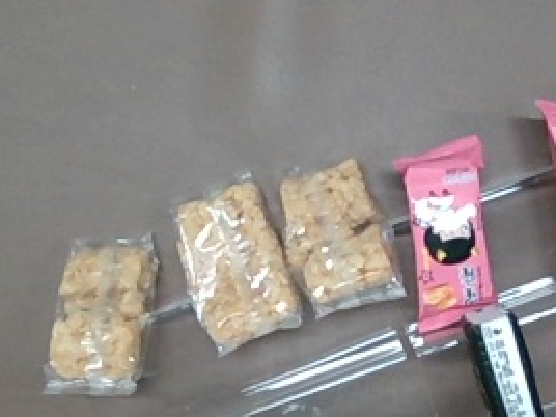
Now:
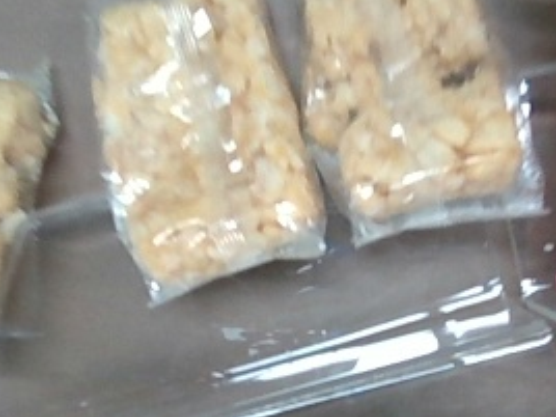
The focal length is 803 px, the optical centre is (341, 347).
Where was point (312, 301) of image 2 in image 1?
[299, 343]
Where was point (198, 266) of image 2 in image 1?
[240, 335]
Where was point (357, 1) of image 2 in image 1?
[307, 194]
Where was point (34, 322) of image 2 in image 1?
[154, 368]
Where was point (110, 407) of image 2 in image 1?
[198, 409]
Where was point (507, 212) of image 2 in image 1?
[387, 296]
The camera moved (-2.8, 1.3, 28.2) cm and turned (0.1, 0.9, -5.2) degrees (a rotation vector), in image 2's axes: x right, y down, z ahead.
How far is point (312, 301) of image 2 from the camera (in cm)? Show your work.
Same point in image 1: (299, 343)
Lens distortion: small
With the camera's turn undone = (299, 343) rotated by (-0.1, -0.9, 5.2) degrees = (287, 340)
Shift in y = 340 - 301 = 39 px
Pixels from centre = 340 - 347 = -7 px
Depth = (focal length * move down - pixels from centre * move ahead) / shift = (803 * 1.3 - (-7) * 28.2) / 39 = (1043.9 - (-197.4)) / 39 = 1241.3 / 39 = 31.8 cm
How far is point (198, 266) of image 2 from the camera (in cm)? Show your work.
Same point in image 1: (240, 335)
Lens distortion: small
With the camera's turn undone = (240, 335) rotated by (-0.1, -0.9, 5.2) degrees = (229, 327)
Shift in y = 327 - 266 = 61 px
Pixels from centre = 327 - 347 = -20 px
Depth = (focal length * move down - pixels from centre * move ahead) / shift = (803 * 1.3 - (-20) * 28.2) / 61 = (1043.9 - (-564)) / 61 = 1607.9 / 61 = 26.4 cm
